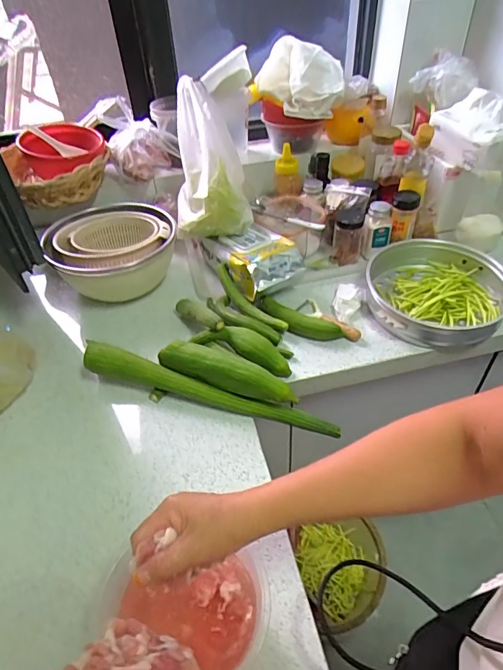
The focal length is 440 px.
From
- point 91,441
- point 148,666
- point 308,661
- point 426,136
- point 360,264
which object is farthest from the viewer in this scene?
point 360,264

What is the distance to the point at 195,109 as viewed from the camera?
2.782 ft

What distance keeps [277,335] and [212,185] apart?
0.30m

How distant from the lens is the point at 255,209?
0.94 m

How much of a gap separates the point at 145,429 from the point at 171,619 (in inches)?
10.87

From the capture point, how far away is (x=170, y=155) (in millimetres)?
1022

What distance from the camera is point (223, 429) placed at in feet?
2.21

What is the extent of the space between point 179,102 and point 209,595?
0.85 meters

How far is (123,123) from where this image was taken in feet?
3.21

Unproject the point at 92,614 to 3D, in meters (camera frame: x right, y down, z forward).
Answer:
(-0.182, 0.319, 0.504)

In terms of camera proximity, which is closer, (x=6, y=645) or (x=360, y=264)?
(x=6, y=645)

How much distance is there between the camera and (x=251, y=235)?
2.884ft

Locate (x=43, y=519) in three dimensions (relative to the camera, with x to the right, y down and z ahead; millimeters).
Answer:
(-272, 241, 577)

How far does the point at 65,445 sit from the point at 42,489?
7.7cm

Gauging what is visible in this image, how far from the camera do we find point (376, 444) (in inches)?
15.17

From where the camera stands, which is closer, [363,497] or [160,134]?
[363,497]

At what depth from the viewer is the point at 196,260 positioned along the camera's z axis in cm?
98.2

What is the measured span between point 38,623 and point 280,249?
65.5 centimetres

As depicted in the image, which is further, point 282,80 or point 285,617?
point 282,80

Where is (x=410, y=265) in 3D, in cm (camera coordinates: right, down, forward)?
(33.6, -14.7, 93.2)

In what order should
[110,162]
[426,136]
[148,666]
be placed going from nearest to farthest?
1. [148,666]
2. [426,136]
3. [110,162]

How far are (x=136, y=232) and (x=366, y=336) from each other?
507 mm

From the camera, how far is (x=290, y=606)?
0.50 meters
